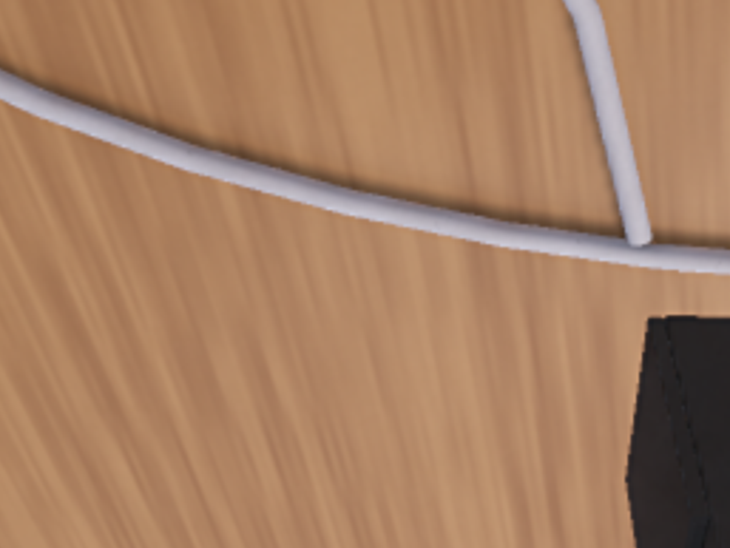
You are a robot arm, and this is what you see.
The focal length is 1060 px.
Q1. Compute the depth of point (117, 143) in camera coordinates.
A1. The depth is 16.0 centimetres.

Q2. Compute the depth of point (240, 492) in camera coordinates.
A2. The depth is 20.5 centimetres.

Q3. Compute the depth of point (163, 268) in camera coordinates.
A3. The depth is 17.7 centimetres.

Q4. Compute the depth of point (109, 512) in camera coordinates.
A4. The depth is 21.2 centimetres.

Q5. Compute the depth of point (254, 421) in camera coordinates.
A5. The depth is 19.4 centimetres.

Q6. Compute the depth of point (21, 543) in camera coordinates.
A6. The depth is 22.0 centimetres.

